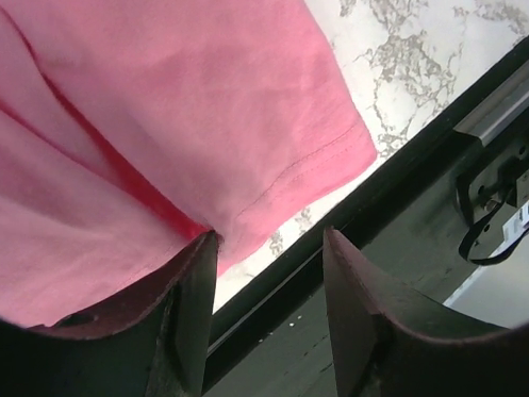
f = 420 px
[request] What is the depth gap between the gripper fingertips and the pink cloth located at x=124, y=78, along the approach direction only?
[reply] Approx. 0.024m
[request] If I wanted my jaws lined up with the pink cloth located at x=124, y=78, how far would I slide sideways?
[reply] Left by 0.043m
